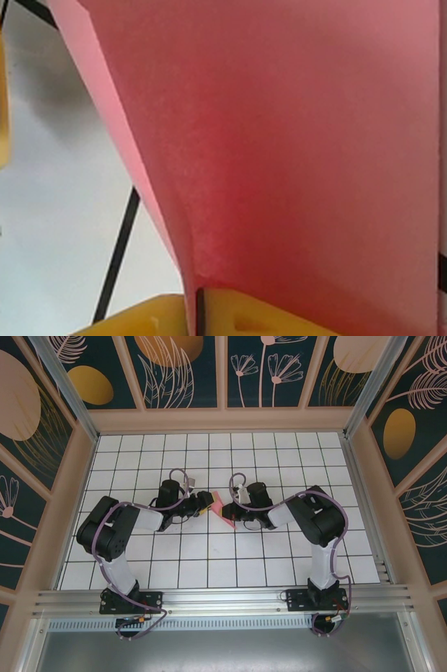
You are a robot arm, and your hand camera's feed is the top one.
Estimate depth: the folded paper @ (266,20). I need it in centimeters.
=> It's roughly 10.5 centimeters from the lens.
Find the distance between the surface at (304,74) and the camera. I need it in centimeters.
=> About 9.9 centimeters.
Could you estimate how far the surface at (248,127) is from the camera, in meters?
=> About 0.107 meters from the camera.
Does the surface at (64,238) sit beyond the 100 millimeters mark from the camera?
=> Yes.
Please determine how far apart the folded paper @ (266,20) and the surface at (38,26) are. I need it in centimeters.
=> Somewhere around 9.8 centimeters.
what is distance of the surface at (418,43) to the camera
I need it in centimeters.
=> The depth is 8.6 centimeters.
